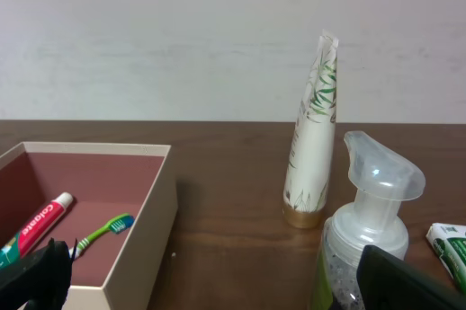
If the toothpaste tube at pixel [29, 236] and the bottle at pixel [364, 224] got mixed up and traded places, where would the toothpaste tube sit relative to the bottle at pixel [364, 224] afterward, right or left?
right
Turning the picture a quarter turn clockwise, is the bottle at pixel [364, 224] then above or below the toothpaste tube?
below
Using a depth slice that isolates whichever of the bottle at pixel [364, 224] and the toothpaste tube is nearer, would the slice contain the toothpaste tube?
no
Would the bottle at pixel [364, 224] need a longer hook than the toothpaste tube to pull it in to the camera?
no
